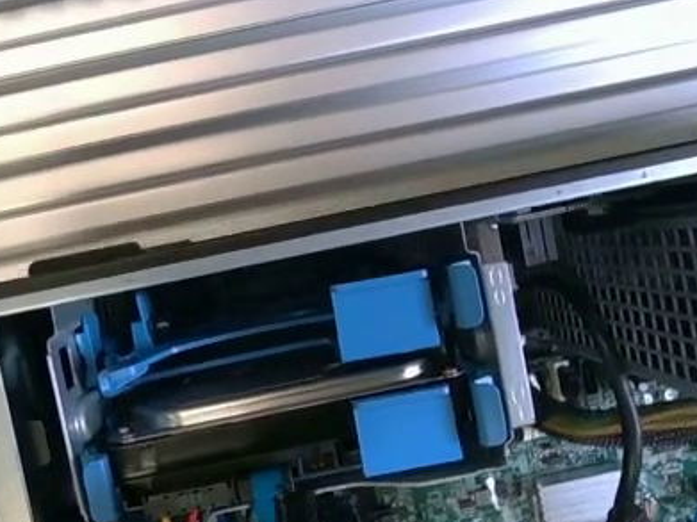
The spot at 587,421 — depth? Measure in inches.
Its depth is about 10.3in.
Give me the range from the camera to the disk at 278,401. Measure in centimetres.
Depth: 19.2cm.
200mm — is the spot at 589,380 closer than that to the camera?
nope
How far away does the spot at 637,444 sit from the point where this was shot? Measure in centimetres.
Maybe 24.5cm.
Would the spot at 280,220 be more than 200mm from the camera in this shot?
yep
